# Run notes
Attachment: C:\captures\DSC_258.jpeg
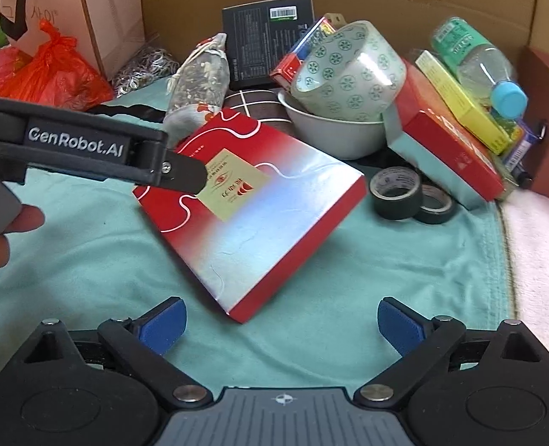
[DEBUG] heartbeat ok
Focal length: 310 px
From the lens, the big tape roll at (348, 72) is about 19 centimetres away.
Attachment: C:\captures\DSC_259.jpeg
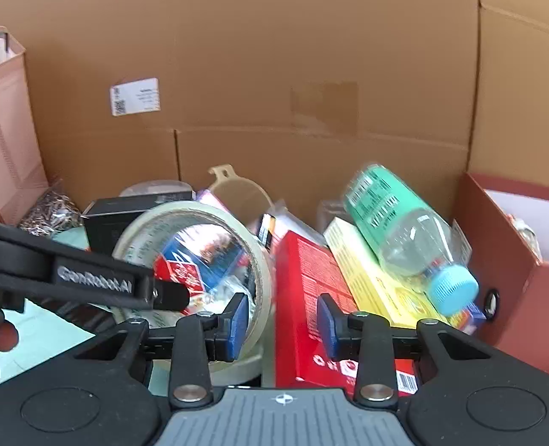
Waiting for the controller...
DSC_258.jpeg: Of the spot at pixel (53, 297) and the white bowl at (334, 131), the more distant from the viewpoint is the white bowl at (334, 131).
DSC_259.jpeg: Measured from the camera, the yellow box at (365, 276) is 20 centimetres away.
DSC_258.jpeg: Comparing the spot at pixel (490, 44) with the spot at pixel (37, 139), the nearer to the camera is the spot at pixel (37, 139).
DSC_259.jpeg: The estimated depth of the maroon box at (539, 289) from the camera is 14 centimetres.
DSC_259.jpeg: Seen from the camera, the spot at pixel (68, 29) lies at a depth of 32 centimetres.
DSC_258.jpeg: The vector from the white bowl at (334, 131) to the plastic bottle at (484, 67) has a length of 15 centimetres.
